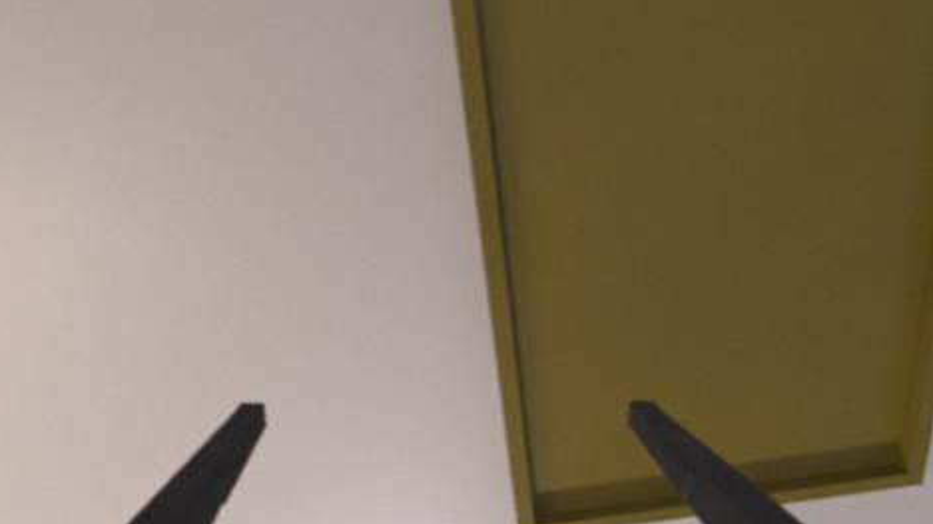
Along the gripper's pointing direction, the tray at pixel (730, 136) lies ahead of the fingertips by 0.070 metres.
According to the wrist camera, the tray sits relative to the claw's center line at 0.081 metres up.
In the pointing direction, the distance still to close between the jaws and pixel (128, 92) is 0.073 metres.
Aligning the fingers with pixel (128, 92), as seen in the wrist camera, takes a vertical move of 0.098 metres up.
